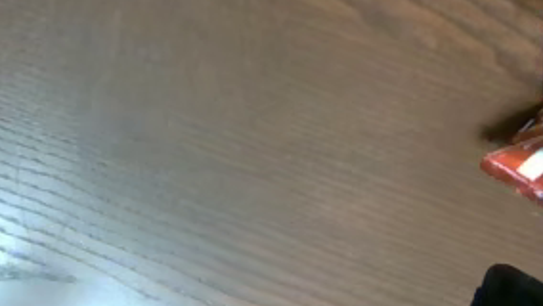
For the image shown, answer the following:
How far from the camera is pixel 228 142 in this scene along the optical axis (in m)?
0.34

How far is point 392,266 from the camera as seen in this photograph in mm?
379

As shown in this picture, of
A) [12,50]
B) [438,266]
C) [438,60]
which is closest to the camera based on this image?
[12,50]

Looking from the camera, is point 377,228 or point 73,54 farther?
point 377,228

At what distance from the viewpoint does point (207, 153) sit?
0.34 meters

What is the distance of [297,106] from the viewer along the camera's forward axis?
34.7cm

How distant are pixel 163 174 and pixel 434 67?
162 millimetres

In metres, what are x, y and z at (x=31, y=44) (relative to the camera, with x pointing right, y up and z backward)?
(-0.125, 0.056, -0.307)

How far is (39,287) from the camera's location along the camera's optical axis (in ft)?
1.09

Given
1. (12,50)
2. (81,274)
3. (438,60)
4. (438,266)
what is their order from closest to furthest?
(12,50)
(81,274)
(438,60)
(438,266)

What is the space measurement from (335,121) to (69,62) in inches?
5.86

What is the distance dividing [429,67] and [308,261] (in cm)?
12.7

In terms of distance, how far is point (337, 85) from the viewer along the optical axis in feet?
1.15

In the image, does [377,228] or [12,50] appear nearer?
[12,50]

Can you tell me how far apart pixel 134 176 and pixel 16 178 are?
0.208 ft

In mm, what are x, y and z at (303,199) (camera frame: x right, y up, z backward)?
(16, -25, -359)

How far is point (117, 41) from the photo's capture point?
31.7 centimetres

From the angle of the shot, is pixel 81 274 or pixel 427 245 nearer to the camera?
pixel 81 274

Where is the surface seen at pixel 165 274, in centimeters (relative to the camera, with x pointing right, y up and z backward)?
(-6.0, -6.7, -34.9)

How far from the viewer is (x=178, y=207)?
0.34 meters

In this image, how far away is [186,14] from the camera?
32.3cm

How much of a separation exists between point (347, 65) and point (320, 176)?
0.207 feet

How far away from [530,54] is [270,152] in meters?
0.16
